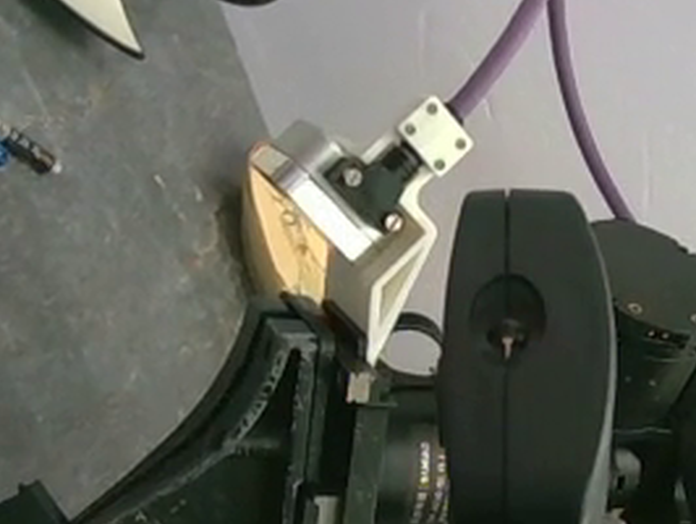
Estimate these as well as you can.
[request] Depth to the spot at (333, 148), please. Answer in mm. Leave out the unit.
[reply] 324
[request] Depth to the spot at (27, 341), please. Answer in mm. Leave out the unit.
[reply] 436
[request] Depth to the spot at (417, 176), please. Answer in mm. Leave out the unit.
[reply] 322
